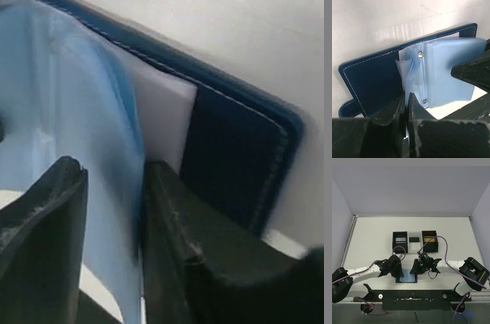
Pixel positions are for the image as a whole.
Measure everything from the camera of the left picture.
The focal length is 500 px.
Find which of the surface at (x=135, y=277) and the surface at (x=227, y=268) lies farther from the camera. surface at (x=135, y=277)
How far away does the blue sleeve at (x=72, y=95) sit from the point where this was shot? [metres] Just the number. 0.154
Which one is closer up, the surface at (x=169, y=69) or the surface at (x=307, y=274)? surface at (x=307, y=274)
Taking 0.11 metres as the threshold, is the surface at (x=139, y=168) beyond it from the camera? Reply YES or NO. YES
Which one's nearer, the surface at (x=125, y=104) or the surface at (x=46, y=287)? surface at (x=46, y=287)
